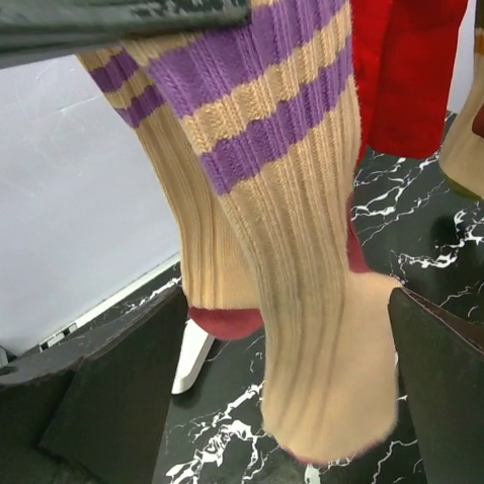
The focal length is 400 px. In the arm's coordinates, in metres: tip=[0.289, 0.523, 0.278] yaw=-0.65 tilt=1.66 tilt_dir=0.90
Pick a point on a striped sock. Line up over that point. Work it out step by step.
Striped sock: pixel (260, 93)
Spot straight below the gripper: (283, 297)
Gap right in the picture ≈ 0.010 m (as if seen from straight overhead; perspective puts the point's pixel left of the landing spot)
Gap up in the picture ≈ 0.000 m
Picture right, in the arm's axes = (cos(yaw), sin(yaw)) = (cos(-0.65), sin(-0.65)) = (0.796, -0.605)
Picture up, in the arm's axes = (-sin(yaw), cos(yaw)) = (0.605, 0.796)
Move = gap right * picture right + gap up * picture up = 0.010 * (0.796, -0.605) + 0.000 * (0.605, 0.796) = (0.008, -0.006) m
New position = tip + move = (0.289, 0.523) + (0.008, -0.006) = (0.297, 0.517) m
Distance to move = sqrt(0.008^2 + (-0.006)^2) = 0.010 m
Already lined up (within 0.02 m)? 0.010 < 0.02, so yes
